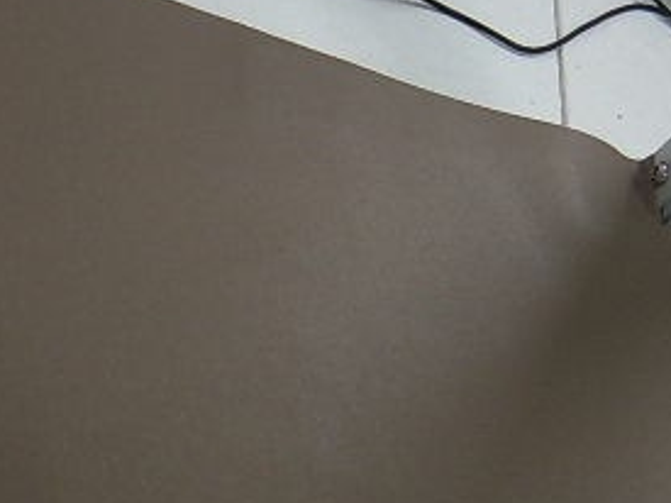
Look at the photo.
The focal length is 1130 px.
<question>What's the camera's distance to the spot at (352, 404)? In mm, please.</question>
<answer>Somewhere near 340 mm.</answer>
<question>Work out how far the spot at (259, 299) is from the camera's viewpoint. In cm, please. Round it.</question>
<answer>Estimated at 35 cm.</answer>
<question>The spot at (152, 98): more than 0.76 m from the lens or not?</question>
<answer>No</answer>
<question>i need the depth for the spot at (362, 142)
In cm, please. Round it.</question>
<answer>40 cm.</answer>
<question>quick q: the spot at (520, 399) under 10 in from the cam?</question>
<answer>No</answer>
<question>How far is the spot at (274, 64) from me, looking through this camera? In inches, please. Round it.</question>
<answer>Looks like 16 in.</answer>
